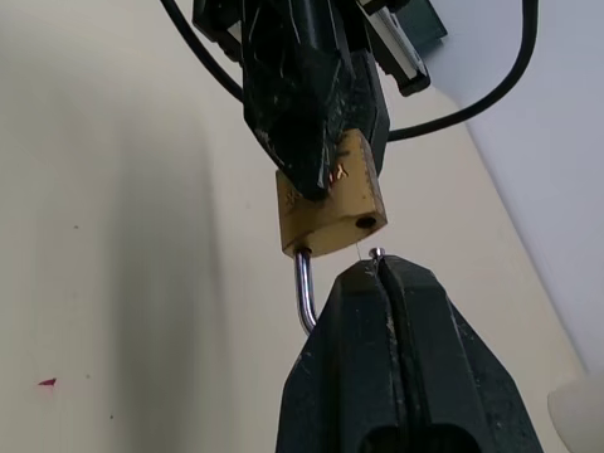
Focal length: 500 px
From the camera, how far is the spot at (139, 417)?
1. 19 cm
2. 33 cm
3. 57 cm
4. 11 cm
1.

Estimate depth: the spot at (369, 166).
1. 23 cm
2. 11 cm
2.

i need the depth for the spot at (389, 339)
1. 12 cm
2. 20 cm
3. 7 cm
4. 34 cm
3.

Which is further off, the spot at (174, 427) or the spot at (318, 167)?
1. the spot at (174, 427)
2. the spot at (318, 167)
1.

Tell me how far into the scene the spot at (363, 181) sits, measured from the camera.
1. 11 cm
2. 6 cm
1.

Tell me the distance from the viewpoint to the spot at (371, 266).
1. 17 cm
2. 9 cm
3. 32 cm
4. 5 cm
2.

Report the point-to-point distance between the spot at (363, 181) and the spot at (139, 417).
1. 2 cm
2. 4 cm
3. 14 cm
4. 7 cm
3.

